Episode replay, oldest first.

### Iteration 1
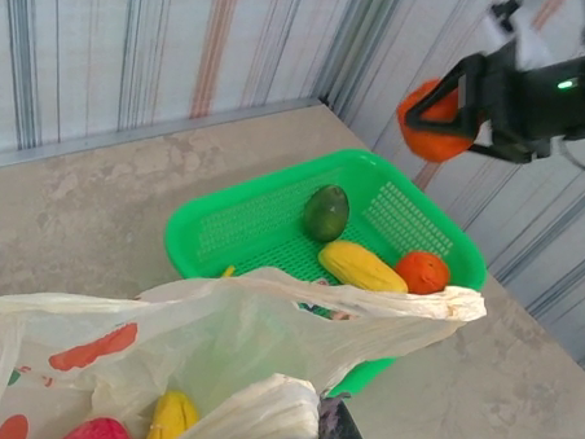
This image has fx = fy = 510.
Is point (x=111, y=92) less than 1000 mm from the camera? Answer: Yes.
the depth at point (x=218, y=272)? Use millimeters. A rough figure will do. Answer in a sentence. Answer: The camera sees point (x=218, y=272) at a depth of 617 mm.
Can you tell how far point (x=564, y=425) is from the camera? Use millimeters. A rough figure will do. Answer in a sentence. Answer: The depth of point (x=564, y=425) is 644 mm.
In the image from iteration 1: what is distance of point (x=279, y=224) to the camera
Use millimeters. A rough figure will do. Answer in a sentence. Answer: Point (x=279, y=224) appears at a camera distance of 675 mm.
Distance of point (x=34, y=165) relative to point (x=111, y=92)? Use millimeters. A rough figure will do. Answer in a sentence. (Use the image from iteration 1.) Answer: As the crow flies, point (x=111, y=92) to point (x=34, y=165) is 145 mm.

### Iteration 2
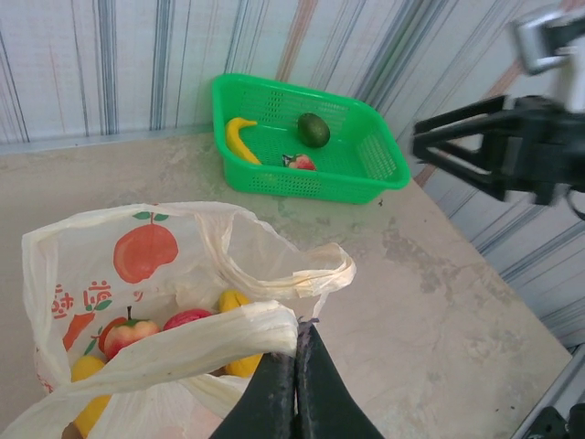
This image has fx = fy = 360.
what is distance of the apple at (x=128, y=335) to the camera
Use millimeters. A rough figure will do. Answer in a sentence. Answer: The z-distance from the camera to the apple at (x=128, y=335) is 378 mm.
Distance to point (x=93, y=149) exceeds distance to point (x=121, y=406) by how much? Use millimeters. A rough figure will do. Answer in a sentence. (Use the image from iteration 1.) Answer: Compared with point (x=121, y=406), point (x=93, y=149) is farther from the lens by 244 mm.
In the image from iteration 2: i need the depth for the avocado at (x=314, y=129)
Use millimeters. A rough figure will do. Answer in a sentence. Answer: From the look of it, the avocado at (x=314, y=129) is 745 mm from the camera.
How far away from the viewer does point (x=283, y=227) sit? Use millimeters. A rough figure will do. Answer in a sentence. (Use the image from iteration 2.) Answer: Point (x=283, y=227) lies at roughly 623 mm from the camera.
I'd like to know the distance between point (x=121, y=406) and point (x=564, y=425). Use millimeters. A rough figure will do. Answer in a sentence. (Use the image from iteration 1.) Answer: A string stretched from point (x=121, y=406) to point (x=564, y=425) would measure 565 mm.
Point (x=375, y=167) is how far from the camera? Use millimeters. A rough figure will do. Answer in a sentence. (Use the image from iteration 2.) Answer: Seen from the camera, point (x=375, y=167) lies at a depth of 758 mm.
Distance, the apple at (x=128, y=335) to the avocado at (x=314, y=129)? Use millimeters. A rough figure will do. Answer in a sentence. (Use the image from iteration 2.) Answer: Going straight from the apple at (x=128, y=335) to the avocado at (x=314, y=129) covers 530 mm.
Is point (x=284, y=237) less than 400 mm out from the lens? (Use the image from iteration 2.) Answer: No.
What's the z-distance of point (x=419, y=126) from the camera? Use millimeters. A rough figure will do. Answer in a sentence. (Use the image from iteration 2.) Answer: Relative to the camera, point (x=419, y=126) sits at a depth of 298 mm.
